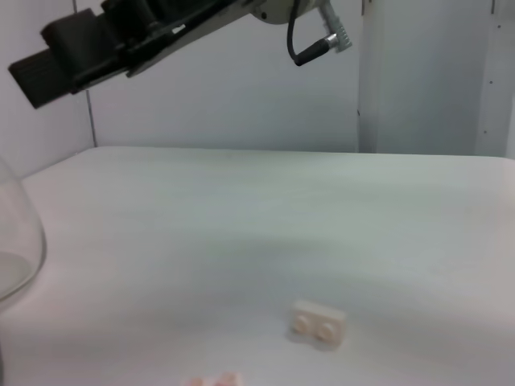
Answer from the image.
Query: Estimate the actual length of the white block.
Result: 3.4 cm
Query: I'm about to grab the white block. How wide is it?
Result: 1.8 cm
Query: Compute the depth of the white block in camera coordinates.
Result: 28.3 cm
